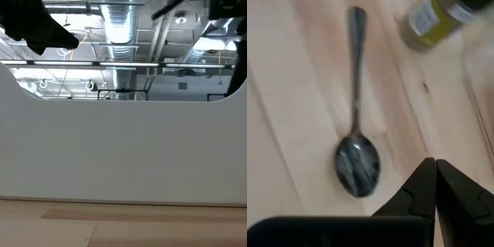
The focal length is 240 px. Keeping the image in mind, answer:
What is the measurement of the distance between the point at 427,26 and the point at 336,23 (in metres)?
0.08

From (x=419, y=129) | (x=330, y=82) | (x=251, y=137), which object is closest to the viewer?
(x=251, y=137)

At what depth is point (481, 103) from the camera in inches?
10.60

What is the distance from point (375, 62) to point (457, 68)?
0.328 ft

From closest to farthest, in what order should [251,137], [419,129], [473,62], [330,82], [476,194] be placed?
[476,194] < [251,137] < [330,82] < [419,129] < [473,62]

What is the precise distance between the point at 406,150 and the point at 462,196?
168 millimetres

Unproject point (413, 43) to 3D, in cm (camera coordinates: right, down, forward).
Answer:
(4.4, -8.0, 23.8)

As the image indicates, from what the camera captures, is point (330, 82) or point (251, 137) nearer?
point (251, 137)

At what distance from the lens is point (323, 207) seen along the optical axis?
0.664 ft

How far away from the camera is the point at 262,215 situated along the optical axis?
19.0 centimetres

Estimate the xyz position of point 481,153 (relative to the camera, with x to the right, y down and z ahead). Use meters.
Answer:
(0.128, 0.034, 0.261)

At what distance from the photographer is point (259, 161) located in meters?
0.19

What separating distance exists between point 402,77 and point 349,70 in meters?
0.05

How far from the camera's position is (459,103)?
10.21 inches

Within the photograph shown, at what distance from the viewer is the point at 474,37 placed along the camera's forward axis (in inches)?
10.99

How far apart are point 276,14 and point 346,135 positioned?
11.3 cm

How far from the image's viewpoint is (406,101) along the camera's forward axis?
23.8cm

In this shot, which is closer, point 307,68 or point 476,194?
point 476,194

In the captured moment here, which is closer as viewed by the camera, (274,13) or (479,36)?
(274,13)

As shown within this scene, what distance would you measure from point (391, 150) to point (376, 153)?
2.2cm

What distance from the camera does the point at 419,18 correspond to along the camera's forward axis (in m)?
0.21

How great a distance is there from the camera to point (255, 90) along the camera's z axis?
0.20 meters

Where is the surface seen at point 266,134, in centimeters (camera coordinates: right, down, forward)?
(-7.7, 0.9, 19.7)
